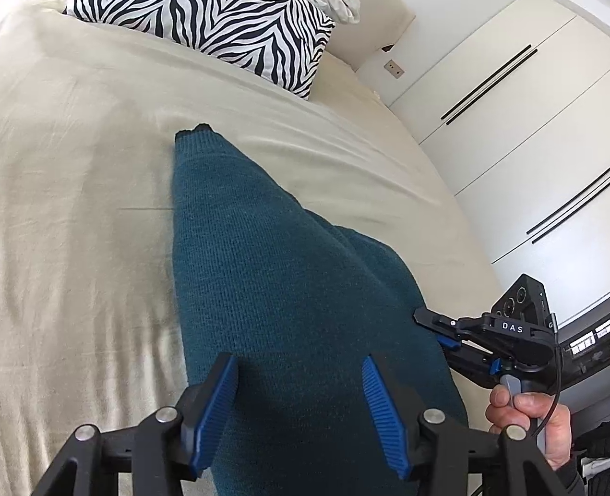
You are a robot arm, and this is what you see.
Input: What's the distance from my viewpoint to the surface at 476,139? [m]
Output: 1.584 m
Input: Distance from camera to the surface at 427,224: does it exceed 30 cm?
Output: yes
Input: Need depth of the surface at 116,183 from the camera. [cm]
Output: 18.5 cm
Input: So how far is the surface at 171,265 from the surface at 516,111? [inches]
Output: 81.3 in
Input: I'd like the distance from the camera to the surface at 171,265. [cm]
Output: 18.3 cm
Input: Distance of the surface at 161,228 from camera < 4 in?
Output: no
